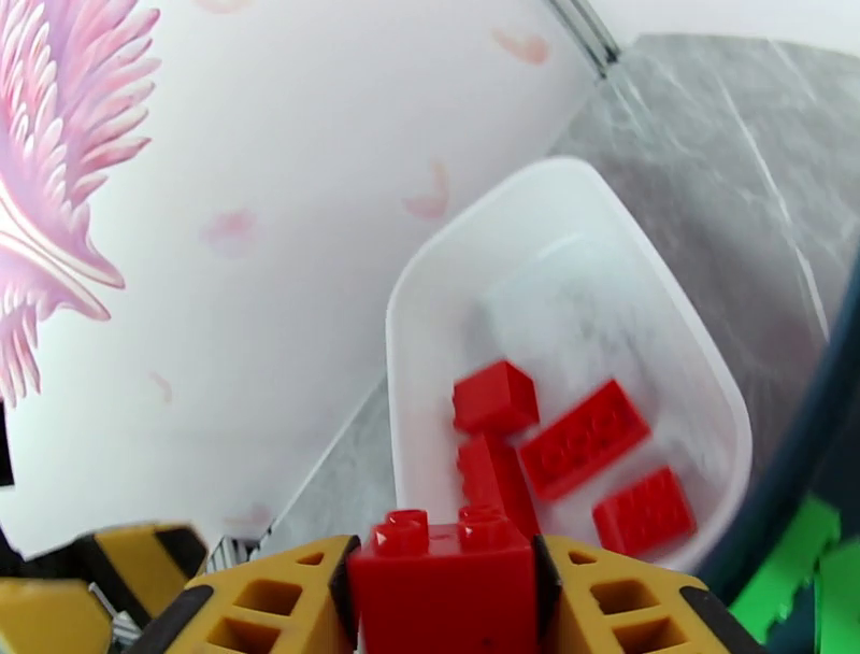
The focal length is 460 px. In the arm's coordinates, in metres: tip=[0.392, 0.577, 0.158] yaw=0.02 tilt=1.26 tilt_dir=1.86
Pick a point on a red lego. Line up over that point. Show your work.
Red lego: at (442, 565)
Where the gripper would land: (450, 555)
Gap right in the image ≈ 0.011 m
Gap up in the image ≈ -0.005 m
Image right, in the arm's axes = (cos(yaw), sin(yaw)) = (cos(0.02), sin(0.02)) = (1.000, 0.020)
Image up, in the arm's axes = (-sin(yaw), cos(yaw)) = (-0.020, 1.000)
Move = gap right × image right + gap up × image up = 0.011 × (1.000, 0.020) + (-0.005) × (-0.020, 1.000) = (0.011, -0.005) m
Goal = tip + move = (0.392, 0.577) + (0.011, -0.005) = (0.403, 0.572) m
Length of the move = √(0.011² + (-0.005)²) = 0.012 m
Lined up to begin with (within 0.02 m)? 0.012 < 0.02, so yes
